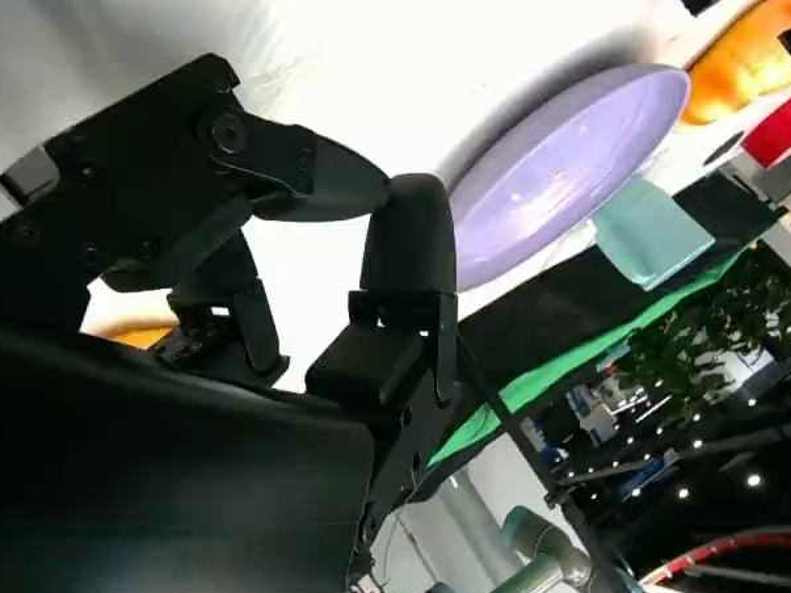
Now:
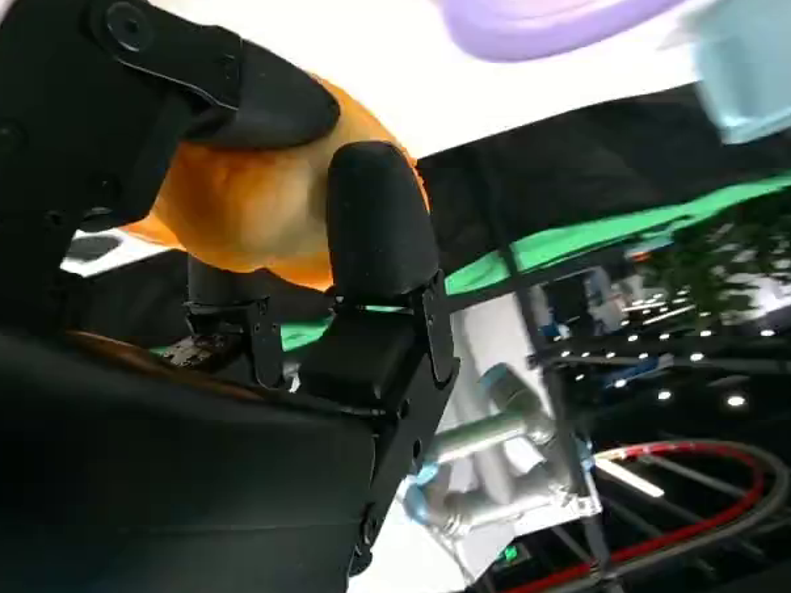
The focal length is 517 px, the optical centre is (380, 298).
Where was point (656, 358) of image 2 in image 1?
[661, 456]
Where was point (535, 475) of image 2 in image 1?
out of view
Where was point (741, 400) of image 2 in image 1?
[758, 479]
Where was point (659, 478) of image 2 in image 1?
[714, 589]
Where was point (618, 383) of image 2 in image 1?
[634, 493]
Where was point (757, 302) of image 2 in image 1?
[730, 376]
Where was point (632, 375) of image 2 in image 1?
[644, 480]
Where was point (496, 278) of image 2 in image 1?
[492, 426]
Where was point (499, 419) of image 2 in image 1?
[533, 569]
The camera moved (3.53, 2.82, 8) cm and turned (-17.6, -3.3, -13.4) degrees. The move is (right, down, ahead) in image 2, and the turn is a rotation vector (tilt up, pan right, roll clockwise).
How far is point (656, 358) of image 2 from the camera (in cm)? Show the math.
In image 1: (661, 456)
Lens distortion: small
Corrected for the turn = (661, 456) rotated by (17.6, 3.3, 13.4) degrees = (656, 357)
Disparity in y = 357 − 358 = -1 px, too small to triangulate
Estimated depth ≈ 516.7 cm
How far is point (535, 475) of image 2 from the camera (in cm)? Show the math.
In image 1: out of view, so can't triangulate
Estimated depth ≈ 152.7 cm
